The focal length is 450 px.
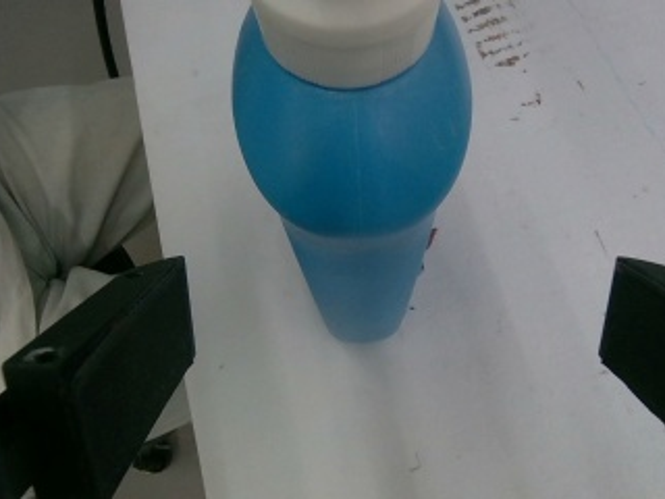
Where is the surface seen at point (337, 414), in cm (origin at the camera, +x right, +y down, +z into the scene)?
(0.3, 8.4, 22.9)

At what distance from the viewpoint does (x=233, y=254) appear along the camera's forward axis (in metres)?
0.261

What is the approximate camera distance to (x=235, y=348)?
0.801 feet

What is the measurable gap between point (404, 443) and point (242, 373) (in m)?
0.090

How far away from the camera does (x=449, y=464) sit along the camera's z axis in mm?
217

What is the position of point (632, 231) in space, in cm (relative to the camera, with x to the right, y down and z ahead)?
(17.1, -1.0, 24.7)

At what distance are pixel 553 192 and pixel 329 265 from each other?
195 mm

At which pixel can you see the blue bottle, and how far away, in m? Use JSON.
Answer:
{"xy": [356, 188], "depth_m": 0.089}

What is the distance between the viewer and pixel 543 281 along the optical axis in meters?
0.242

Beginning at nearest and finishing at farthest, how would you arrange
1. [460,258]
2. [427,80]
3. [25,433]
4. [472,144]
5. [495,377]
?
1. [25,433]
2. [427,80]
3. [495,377]
4. [460,258]
5. [472,144]

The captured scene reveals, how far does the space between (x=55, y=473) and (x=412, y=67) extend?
8.4cm

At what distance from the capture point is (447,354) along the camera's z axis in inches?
9.20

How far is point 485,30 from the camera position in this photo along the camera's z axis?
0.984ft

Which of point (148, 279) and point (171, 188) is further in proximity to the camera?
point (171, 188)

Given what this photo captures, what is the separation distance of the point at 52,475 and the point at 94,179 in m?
0.448

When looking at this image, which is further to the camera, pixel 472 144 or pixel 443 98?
pixel 472 144

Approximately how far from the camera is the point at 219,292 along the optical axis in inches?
10.03

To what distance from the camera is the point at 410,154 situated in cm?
8.7
